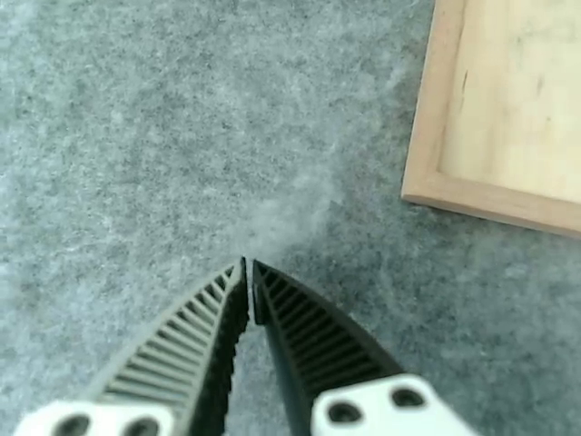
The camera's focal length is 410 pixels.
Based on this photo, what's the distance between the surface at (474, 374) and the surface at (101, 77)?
The distance of the surface at (474, 374) from the surface at (101, 77) is about 183mm.
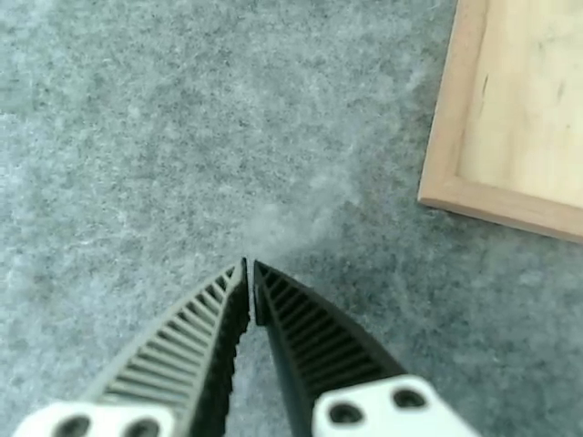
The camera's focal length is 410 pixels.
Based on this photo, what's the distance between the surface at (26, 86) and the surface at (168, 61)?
The distance of the surface at (26, 86) from the surface at (168, 61) is about 60mm.
